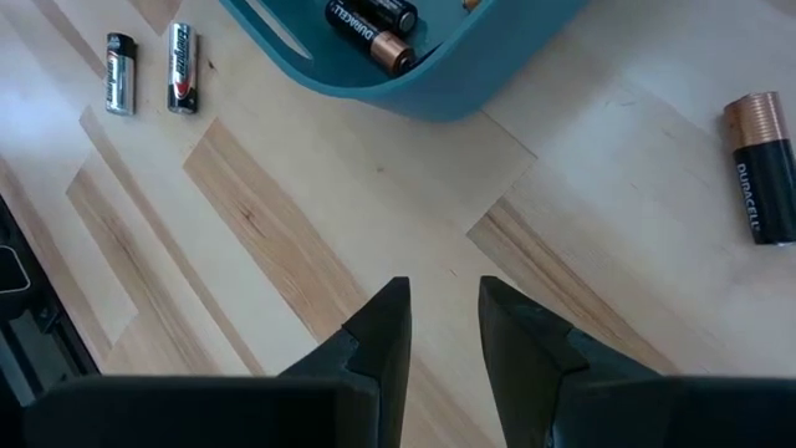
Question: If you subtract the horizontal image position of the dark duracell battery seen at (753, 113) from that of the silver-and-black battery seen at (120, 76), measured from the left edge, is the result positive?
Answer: no

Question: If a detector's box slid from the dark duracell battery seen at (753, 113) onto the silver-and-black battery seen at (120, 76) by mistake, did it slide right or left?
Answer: left

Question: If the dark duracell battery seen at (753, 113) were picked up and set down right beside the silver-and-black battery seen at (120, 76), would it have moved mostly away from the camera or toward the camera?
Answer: away from the camera

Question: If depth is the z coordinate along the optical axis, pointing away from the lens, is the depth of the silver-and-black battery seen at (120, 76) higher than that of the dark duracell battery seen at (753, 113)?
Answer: yes

